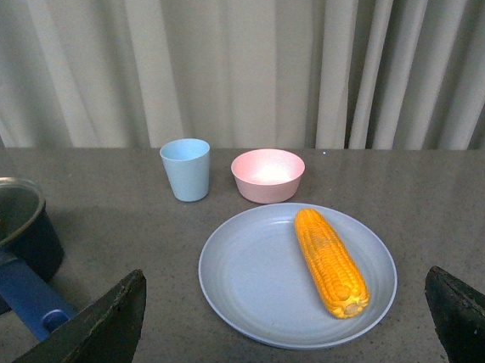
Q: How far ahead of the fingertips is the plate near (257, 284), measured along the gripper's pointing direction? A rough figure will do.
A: 9 inches
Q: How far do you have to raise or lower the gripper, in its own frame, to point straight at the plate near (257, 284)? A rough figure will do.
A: down: 8 inches
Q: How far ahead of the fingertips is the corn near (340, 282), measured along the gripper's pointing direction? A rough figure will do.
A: 7 inches
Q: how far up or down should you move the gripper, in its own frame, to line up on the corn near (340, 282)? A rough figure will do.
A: down: 7 inches
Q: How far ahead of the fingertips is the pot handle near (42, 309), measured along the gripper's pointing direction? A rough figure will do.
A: 4 inches
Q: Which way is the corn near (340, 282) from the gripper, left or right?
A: right
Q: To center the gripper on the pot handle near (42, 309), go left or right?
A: left
